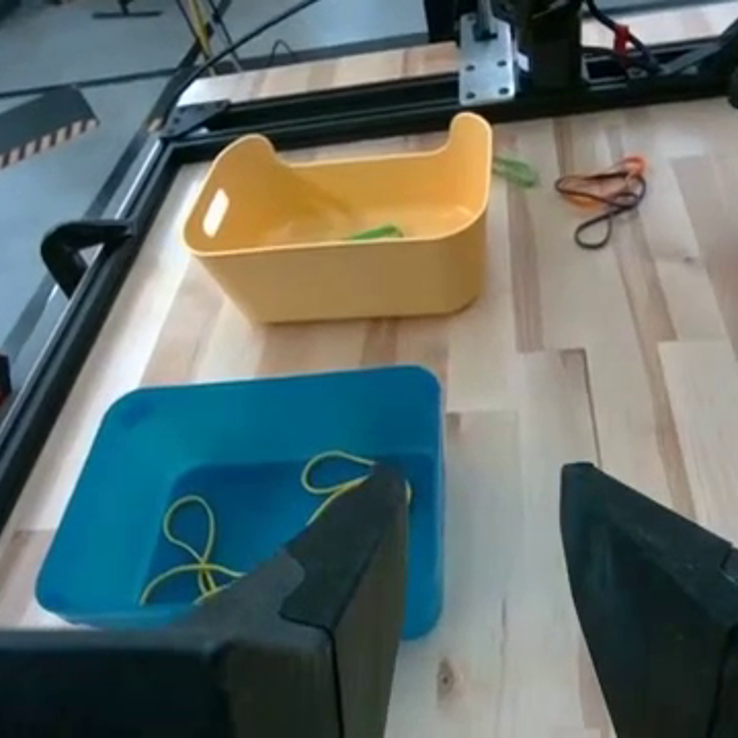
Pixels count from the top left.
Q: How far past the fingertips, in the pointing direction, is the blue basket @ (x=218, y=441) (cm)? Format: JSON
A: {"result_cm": 25.5}
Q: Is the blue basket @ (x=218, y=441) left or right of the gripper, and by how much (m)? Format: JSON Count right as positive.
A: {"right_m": -0.133}
